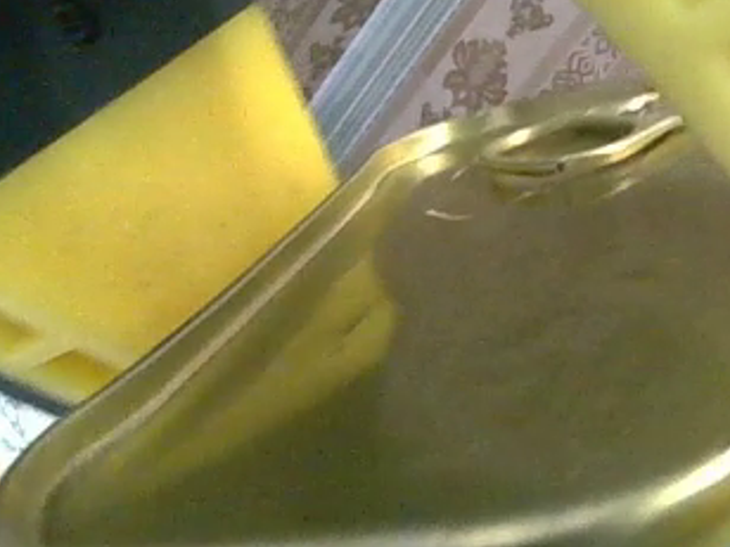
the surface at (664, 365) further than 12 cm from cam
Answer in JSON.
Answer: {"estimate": false}
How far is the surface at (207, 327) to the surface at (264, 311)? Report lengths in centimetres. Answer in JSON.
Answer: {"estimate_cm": 0.5}
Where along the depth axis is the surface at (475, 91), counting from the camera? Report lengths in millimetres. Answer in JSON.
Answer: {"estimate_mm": 770}
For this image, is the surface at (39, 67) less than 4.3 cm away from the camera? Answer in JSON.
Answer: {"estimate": false}
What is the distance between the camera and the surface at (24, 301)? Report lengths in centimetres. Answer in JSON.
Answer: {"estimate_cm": 9.8}
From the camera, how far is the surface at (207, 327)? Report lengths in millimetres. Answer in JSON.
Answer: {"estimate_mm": 83}
